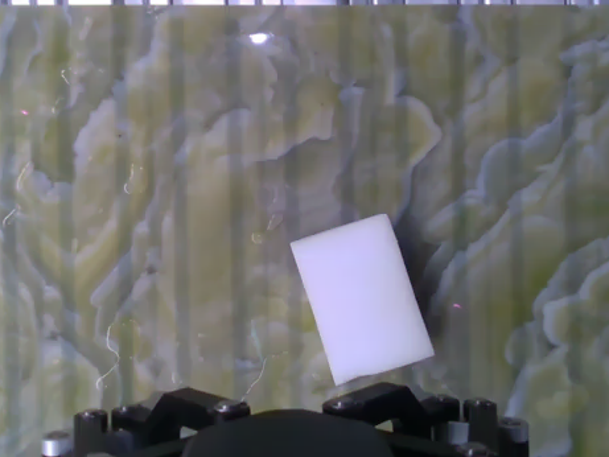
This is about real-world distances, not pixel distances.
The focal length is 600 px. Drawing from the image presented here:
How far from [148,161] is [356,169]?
0.148 meters

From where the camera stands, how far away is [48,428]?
1.384 ft

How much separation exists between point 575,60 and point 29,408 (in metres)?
0.460

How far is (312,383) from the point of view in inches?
16.81

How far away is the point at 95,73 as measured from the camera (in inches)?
16.61

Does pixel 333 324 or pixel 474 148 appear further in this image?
pixel 474 148

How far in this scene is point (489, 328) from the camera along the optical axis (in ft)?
1.411

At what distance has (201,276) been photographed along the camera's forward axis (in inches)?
16.73

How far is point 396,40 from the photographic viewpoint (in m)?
0.428

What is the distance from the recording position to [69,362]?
1.386 feet

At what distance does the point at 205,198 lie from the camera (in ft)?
1.393

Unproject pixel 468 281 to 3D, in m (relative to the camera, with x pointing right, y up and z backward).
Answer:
(0.117, -0.038, -0.430)

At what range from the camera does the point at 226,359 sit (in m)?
0.426

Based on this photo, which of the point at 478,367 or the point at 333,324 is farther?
the point at 478,367

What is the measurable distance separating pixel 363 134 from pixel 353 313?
12.8cm

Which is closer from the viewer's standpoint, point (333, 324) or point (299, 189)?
point (333, 324)

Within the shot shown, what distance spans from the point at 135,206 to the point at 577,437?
35.6 cm

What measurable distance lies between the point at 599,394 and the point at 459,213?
0.163 meters

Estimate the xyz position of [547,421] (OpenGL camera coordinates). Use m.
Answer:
(0.173, -0.138, -0.431)

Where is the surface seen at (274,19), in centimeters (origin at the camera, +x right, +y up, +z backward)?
(-2.2, 14.9, -42.5)

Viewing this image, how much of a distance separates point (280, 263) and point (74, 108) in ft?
0.598
